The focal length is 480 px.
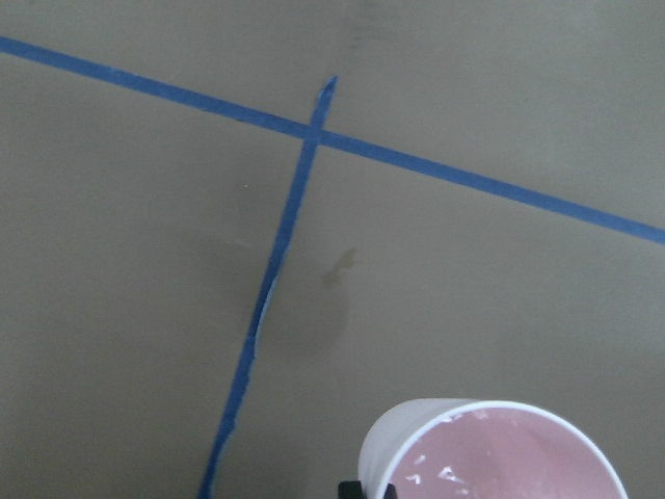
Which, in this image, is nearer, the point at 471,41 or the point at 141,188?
the point at 141,188

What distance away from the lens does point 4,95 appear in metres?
0.299

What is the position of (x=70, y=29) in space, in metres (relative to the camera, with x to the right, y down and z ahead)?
(-0.167, -0.141, 0.305)

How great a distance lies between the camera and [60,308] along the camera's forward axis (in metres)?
0.295

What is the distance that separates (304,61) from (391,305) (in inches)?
6.69

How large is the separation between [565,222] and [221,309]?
0.238 m

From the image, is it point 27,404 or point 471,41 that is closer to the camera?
point 27,404

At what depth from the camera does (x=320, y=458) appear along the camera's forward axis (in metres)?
0.304

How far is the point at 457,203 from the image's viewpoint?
32.4 centimetres

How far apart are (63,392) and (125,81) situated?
197 millimetres

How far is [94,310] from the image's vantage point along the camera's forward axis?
297mm

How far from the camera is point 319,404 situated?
307 mm

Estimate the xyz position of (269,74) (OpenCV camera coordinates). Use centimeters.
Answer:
(-4.1, -11.7, 31.6)

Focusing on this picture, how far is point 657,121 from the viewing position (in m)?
0.342

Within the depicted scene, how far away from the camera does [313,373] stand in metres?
0.308

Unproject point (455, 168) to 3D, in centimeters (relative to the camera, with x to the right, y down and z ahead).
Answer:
(8.2, -5.6, 32.5)

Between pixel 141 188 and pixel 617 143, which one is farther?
pixel 617 143

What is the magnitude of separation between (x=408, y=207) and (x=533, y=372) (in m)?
0.138

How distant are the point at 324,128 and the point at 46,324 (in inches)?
8.36

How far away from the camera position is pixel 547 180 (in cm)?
33.1

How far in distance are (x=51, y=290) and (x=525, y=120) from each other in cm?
32.7
